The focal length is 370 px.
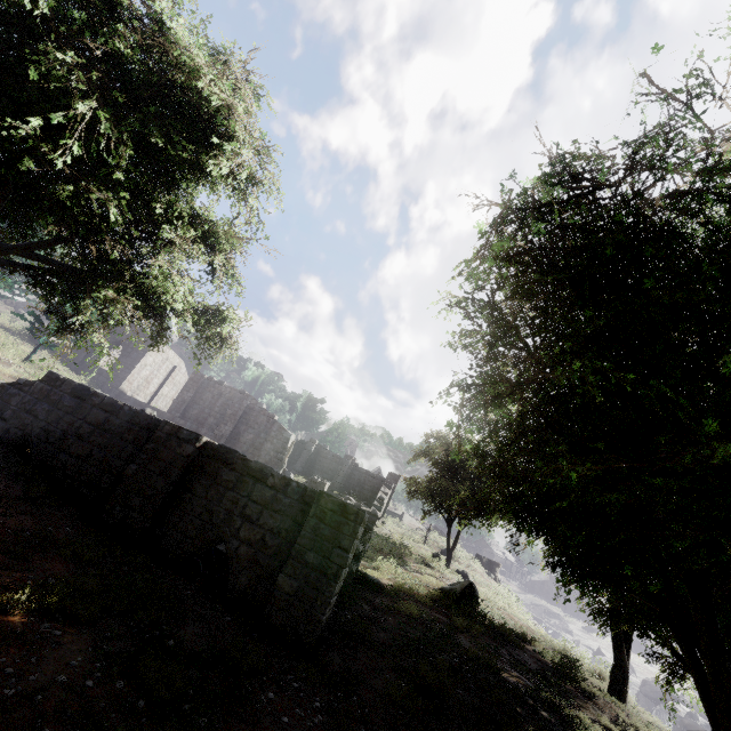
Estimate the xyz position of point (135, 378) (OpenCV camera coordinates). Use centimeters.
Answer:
(-2121, 121, 3369)

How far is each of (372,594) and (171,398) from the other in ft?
117

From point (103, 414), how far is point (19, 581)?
5902 millimetres

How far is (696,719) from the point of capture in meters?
33.3

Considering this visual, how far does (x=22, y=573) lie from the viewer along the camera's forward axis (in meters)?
6.07

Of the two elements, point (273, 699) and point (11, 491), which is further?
point (11, 491)

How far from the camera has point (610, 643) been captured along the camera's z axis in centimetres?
6153

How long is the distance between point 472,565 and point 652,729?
69.6 ft

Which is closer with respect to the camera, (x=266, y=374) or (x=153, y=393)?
(x=153, y=393)

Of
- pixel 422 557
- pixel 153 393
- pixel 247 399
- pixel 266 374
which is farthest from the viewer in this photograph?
pixel 266 374

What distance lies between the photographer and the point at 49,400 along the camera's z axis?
1119 cm

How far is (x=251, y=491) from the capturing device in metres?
9.74

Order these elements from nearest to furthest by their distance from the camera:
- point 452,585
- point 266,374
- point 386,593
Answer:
point 386,593, point 452,585, point 266,374

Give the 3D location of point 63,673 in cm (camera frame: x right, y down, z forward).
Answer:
(-391, 398, 473)

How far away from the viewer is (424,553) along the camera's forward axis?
85.4 feet

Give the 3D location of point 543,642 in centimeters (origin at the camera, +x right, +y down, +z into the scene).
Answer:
(781, 1217, 1606)

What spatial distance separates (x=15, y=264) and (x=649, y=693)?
60.9m

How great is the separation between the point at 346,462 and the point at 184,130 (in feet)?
115

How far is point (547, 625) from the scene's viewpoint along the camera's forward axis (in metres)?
61.3

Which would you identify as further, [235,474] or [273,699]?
[235,474]

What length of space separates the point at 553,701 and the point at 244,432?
26.9 meters

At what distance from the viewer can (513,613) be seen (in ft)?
61.8

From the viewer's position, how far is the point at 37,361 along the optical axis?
25.1m
